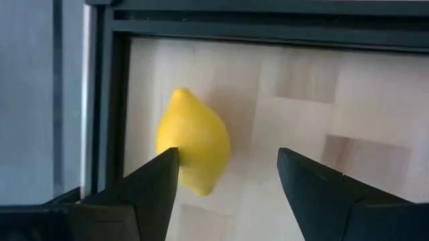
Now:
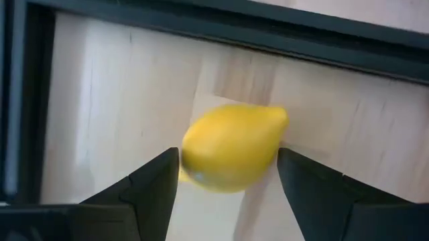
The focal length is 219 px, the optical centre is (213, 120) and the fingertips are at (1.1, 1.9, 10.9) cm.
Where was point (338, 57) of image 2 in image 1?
[402, 41]
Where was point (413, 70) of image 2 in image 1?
out of view
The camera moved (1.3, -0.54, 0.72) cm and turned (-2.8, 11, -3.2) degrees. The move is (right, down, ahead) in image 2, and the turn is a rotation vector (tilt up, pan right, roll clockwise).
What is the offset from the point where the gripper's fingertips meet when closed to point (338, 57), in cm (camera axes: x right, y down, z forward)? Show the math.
Match in image 1: (402, 41)
Lens distortion: small
With the camera's turn undone = (402, 41) rotated by (2.8, -11, 3.2) degrees = (344, 48)
Parallax in y = 48 - 57 = -9 px, too small to triangulate
Estimated depth: about 10.6 cm
Right of the camera = (x - centre x) * depth / focal length = (338 - 213) * 10.6 / 219 = 6.1 cm
Down from the camera = (y - centre y) * depth / focal length = (57 - 120) * 10.6 / 219 = -3.0 cm
Offset = (right, down, depth) - fingertips = (6.1, -3.0, 10.6) - (1.1, 1.9, 10.9) = (5.0, -4.9, -0.3) cm
Between the fingers? no
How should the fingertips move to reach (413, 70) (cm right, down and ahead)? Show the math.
Match in image 1: out of view, so can't triangulate
Estimated depth: about 10.3 cm
Right of the camera = (x - centre x) * depth / focal length = (413 - 213) * 10.3 / 219 = 9.4 cm
Down from the camera = (y - centre y) * depth / focal length = (70 - 120) * 10.3 / 219 = -2.4 cm
Offset = (right, down, depth) - fingertips = (9.4, -2.4, 10.3) - (1.1, 1.9, 10.9) = (8.3, -4.3, -0.6) cm
Between the fingers? no
